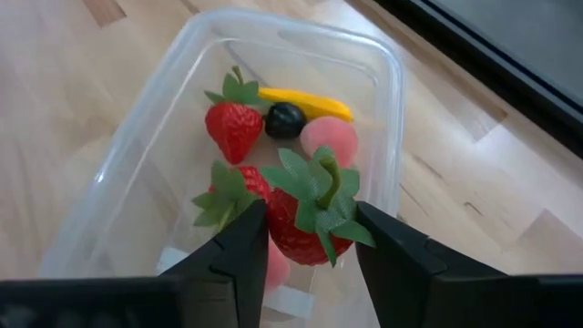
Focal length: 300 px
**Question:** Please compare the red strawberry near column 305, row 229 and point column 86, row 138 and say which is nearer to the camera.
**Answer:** red strawberry near column 305, row 229

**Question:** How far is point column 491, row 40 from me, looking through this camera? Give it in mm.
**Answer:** 220

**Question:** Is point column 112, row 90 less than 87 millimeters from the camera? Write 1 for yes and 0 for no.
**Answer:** 0

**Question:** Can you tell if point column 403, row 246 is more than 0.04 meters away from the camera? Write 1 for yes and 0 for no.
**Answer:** 1

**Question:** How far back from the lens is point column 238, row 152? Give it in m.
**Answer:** 0.169

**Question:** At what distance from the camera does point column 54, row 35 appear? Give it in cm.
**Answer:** 22.5

